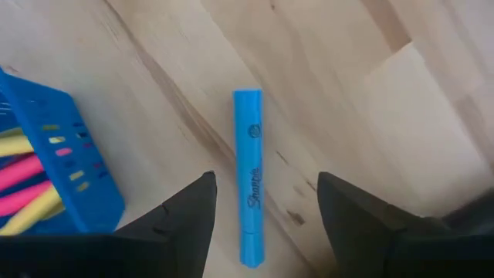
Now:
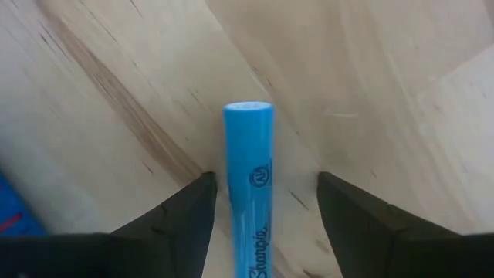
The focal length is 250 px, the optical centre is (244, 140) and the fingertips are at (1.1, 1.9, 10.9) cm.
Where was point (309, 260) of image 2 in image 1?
[289, 200]
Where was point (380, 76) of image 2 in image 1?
[328, 77]
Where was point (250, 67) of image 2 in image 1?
[250, 71]
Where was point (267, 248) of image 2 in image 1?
[260, 183]
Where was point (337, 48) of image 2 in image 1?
[302, 60]
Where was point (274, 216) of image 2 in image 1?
[264, 164]
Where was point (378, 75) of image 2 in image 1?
[327, 76]
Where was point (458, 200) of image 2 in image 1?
[389, 160]
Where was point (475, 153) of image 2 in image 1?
[394, 127]
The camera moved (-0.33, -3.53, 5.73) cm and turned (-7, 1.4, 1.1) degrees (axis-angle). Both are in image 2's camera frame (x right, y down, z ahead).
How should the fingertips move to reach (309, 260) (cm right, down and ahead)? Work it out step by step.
In image 1: (289, 200)
Lens distortion: small
With the camera's turn undone = (289, 200) rotated by (7, -1.4, -1.1) degrees = (283, 168)
Disparity in y = 168 - 260 = -92 px
Pixels from centre = 168 - 140 = 28 px
Depth = (focal length · move down - pixels from centre · move ahead) / disparity = (250 · (-3.53) - 28 · 5.73) / (-92) = (-882.5 - 160.44) / (-92) = -1042.94 / (-92) = 11.3 cm
Right of the camera = (x - centre x) · depth / focal length = (309 - 244) · 11.3 / 250 = 2.9 cm
Down from the camera = (y - centre y) · depth / focal length = (260 - 140) · 11.3 / 250 = 5.4 cm
Offset = (right, down, depth) - fingertips = (2.9, 5.4, 11.3) - (1.1, 1.9, 10.9) = (1.8, 3.5, 0.4) cm
Would closing now pinch that exact spot? no
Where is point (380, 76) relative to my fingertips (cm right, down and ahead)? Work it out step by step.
In image 1: (328, 77)
Lens distortion: small
With the camera's turn undone = (328, 77) rotated by (7, -1.4, -1.1) degrees = (323, 42)
Disparity in x = 323 - 380 = -57 px
Pixels from centre = 323 - 244 = 79 px
Depth = (focal length · move right - pixels from centre · move ahead) / disparity = (250 · (-0.33) - 79 · 5.73) / (-57) = (-82.5 - 452.67) / (-57) = -535.17 / (-57) = 9.4 cm
Right of the camera = (x - centre x) · depth / focal length = (380 - 244) · 9.4 / 250 = 5.1 cm
Down from the camera = (y - centre y) · depth / focal length = (76 - 140) · 9.4 / 250 = -2.4 cm
Offset = (right, down, depth) - fingertips = (5.1, -2.4, 9.4) - (1.1, 1.9, 10.9) = (4.0, -4.3, -1.5) cm
Would closing now pinch that exact spot? no
